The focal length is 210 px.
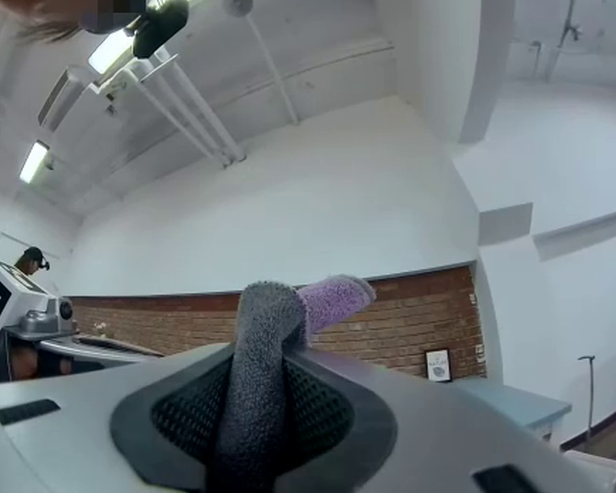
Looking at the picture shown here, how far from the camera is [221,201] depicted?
6.277 ft

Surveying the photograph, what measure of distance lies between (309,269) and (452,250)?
928 mm

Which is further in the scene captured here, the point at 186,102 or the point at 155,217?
the point at 155,217

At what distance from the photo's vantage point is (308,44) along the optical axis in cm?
142.5

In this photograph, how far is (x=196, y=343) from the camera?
157.3cm

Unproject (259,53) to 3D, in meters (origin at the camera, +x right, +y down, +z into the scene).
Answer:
(-0.325, -1.665, 1.419)

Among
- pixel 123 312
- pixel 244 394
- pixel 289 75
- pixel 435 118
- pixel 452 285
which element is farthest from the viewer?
pixel 123 312

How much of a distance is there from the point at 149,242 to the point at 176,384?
260.9 centimetres

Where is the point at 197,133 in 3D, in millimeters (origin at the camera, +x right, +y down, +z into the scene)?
(-1047, -1129, 1760)

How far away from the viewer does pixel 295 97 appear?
1.845 meters

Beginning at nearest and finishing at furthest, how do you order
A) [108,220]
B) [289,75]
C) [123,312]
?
[289,75], [123,312], [108,220]

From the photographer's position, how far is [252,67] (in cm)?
152.4

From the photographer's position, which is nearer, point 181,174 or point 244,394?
point 244,394

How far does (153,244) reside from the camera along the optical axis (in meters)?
1.970

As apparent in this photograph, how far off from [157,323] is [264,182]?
1.766 metres

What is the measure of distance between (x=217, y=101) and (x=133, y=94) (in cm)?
87.7

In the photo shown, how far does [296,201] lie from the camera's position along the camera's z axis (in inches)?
66.72

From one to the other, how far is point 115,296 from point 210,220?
162.7cm

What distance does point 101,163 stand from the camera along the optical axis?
1968 millimetres

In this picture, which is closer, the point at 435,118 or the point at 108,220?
the point at 435,118

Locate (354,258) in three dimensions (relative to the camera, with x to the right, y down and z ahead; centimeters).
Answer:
(30.6, 7.8, 141.8)

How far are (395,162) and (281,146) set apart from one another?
1077mm

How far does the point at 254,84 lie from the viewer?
1.666m
